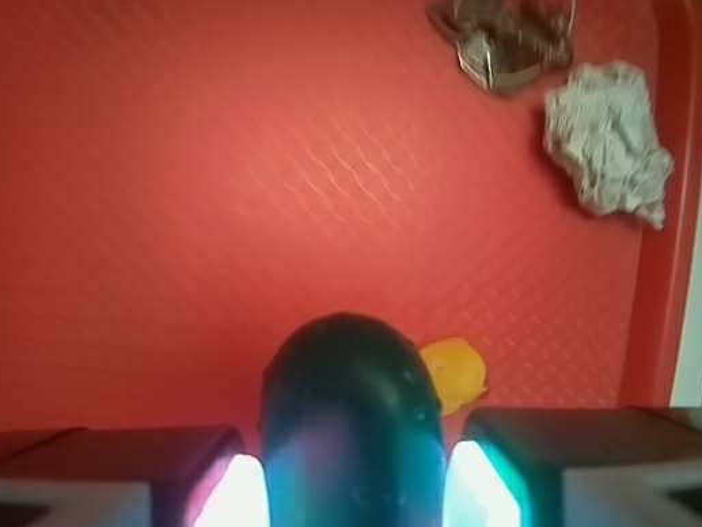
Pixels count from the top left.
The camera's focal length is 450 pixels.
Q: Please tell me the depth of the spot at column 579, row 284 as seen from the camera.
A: 21.1 centimetres
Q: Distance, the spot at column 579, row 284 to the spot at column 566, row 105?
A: 8.2 centimetres
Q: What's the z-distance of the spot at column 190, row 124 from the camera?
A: 18.8 centimetres
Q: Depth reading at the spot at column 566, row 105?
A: 18.3 centimetres
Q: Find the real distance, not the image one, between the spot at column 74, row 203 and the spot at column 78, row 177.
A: 1.1 centimetres
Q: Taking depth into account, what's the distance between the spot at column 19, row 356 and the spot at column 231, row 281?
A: 10.1 centimetres
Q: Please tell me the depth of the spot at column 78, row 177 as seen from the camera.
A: 18.4 centimetres
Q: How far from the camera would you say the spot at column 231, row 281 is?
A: 19.5 centimetres
